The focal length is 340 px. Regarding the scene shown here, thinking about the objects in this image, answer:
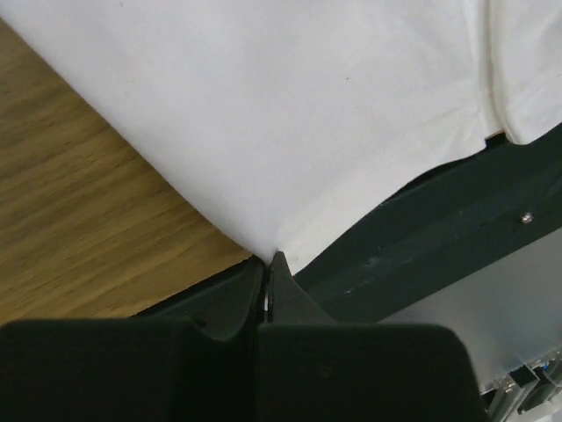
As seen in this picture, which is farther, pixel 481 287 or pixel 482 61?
pixel 481 287

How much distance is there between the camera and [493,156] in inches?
7.67

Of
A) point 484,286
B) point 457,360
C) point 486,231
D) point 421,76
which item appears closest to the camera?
point 457,360

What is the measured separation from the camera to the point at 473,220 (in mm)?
229

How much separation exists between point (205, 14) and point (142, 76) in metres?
0.028

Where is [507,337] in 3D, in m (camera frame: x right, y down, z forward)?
(0.278, 0.151, 0.420)

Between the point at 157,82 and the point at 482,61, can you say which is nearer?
the point at 157,82

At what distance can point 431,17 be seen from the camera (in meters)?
0.128

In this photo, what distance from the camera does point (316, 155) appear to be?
148 mm

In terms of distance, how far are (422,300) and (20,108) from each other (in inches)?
11.05

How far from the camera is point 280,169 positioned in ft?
0.476

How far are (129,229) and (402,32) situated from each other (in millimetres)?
135

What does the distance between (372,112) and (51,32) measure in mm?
115

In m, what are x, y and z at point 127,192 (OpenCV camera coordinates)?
(-0.061, -0.009, 0.134)

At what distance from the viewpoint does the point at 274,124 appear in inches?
5.28

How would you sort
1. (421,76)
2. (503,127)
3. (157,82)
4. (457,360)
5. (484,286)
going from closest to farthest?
(457,360), (157,82), (421,76), (503,127), (484,286)

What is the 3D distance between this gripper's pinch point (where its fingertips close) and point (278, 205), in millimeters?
24

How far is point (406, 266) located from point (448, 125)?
0.349 feet

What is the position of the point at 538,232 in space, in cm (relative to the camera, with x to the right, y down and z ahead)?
(20.3, 1.4, 27.0)

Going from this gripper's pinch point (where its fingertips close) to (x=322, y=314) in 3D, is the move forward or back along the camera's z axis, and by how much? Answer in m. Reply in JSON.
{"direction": "back", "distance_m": 0.067}

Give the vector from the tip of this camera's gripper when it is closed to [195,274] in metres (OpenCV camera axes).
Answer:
(-0.039, 0.012, 0.026)

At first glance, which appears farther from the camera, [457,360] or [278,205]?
[278,205]

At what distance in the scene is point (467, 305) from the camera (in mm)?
316

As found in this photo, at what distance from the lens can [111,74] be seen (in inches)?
4.20

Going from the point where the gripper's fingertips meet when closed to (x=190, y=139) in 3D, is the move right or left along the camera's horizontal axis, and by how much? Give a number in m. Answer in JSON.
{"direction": "left", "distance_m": 0.028}

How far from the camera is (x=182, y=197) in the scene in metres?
0.144

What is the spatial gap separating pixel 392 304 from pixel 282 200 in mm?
161
